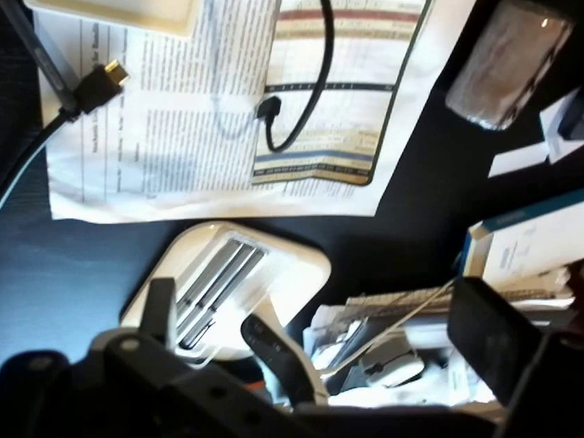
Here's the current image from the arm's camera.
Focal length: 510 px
- How long is the small black connector at pixel (98, 87) in reality in cm? Reply in plain English.
- Lengthwise, the small black connector at pixel (98, 87) comes in at around 3.5 cm.
- Range to the small black connector at pixel (98, 87) in cm? Reply in plain English.
- The distance between the lens and the small black connector at pixel (98, 87) is 30.9 cm.
